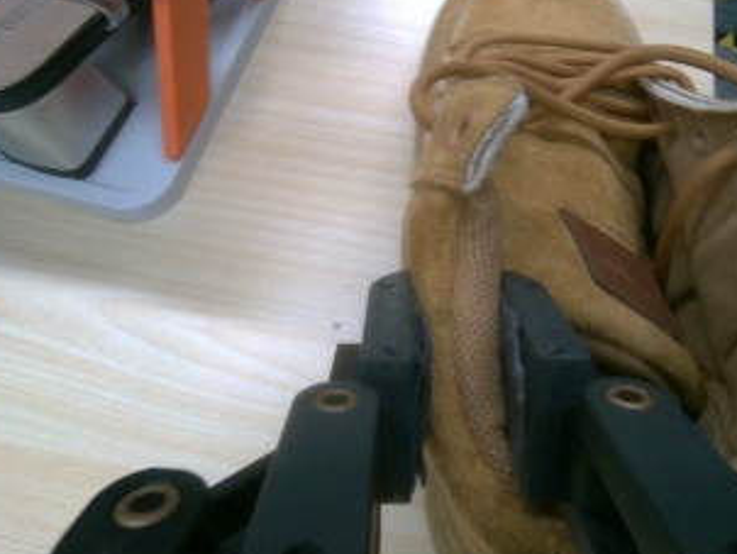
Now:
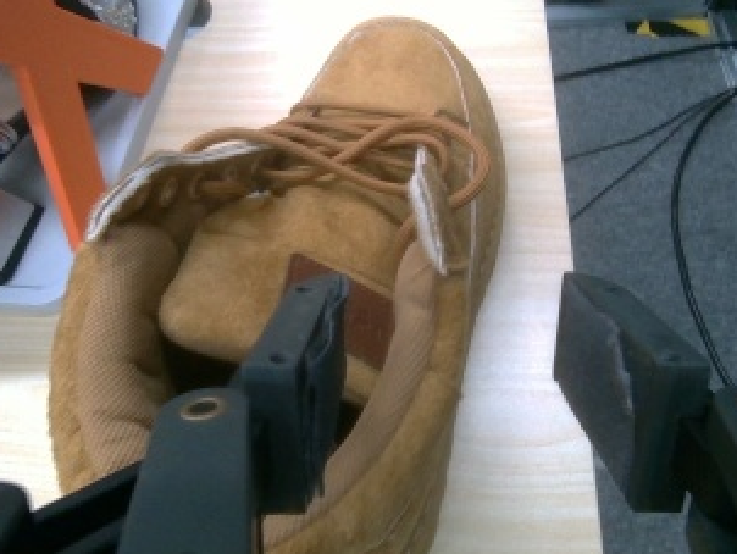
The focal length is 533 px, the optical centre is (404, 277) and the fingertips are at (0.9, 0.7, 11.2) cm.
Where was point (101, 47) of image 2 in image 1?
out of view
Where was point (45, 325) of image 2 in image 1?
[121, 234]
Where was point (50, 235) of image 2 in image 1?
[137, 133]
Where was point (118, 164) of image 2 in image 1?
[224, 69]
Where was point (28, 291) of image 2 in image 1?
[108, 192]
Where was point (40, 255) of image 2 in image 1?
[125, 153]
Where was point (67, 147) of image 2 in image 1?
[184, 38]
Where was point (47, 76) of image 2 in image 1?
out of view
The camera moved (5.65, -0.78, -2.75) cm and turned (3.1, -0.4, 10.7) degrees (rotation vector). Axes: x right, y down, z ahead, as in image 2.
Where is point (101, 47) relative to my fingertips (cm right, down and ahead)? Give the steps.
Match in image 1: out of view, so can't triangulate
Estimated depth ≈ 27.3 cm
Right of the camera ≈ -15.7 cm
Down from the camera ≈ -11.9 cm
From the fingertips = (right, down, depth) - fingertips = (-15.7, -11.9, 27.3) - (0.9, 0.7, 11.2) = (-16.6, -12.6, 16.1) cm
Would closing now pinch that exact spot? no
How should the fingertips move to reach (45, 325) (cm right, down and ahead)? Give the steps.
Match in image 1: (121, 234)
Lens distortion: small
Corrected for the turn = (121, 234) rotated by (-3.1, 0.4, -10.7) degrees = (125, 316)
Shift in x = 125 - 45 = 80 px
Pixels from centre = 125 - 404 = -279 px
Depth = (focal length · move right - pixels from centre · move ahead) / shift = (533 · 5.65 - (-279) · (-2.75)) / 80 = (3011.45 - 767.25) / 80 = 2244.2 / 80 = 28.1 cm
Right of the camera ≈ -19.2 cm
Down from the camera ≈ 2.5 cm
From the fingertips = (right, down, depth) - fingertips = (-19.2, 2.5, 28.1) - (0.9, 0.7, 11.2) = (-20.1, 1.8, 16.9) cm
Would closing now pinch that exact spot? no
